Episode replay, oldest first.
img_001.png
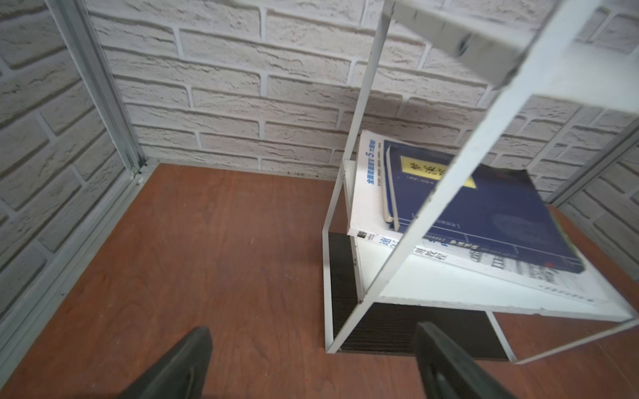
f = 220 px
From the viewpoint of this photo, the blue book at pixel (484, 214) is 24.3 cm away.
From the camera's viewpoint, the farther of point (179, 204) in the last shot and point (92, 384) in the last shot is point (179, 204) in the last shot.
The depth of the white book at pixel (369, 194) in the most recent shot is 25.9 cm.
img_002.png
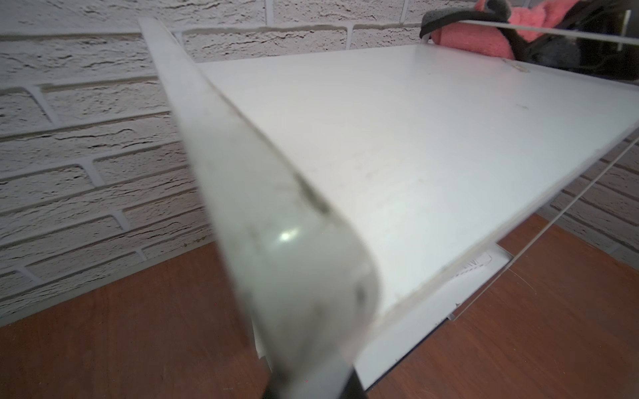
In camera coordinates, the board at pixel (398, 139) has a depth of 8.3 cm.
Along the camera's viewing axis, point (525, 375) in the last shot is 33.9 cm out.
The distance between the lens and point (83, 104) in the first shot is 40.0 cm.
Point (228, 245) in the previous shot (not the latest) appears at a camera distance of 40.1 cm.
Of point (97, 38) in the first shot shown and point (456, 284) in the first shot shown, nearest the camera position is point (456, 284) in the first shot shown.
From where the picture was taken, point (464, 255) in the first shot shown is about 22.6 cm away.
